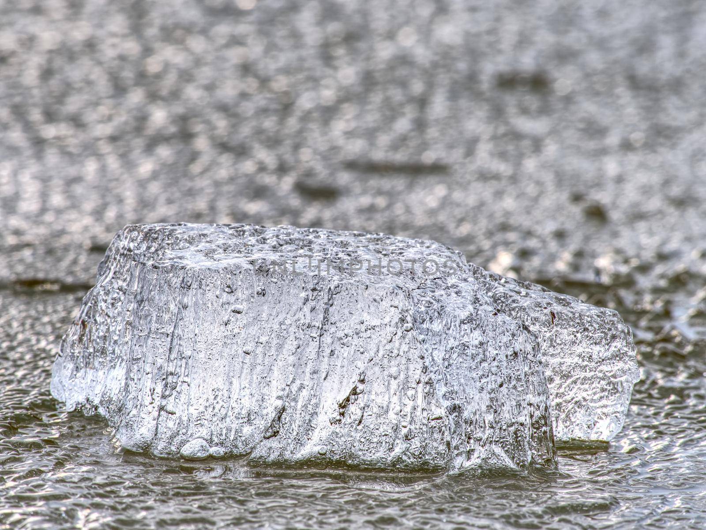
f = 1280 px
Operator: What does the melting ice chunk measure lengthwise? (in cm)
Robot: Around 26.0 centimetres.
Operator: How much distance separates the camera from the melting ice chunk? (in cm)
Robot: Around 59.1 centimetres.
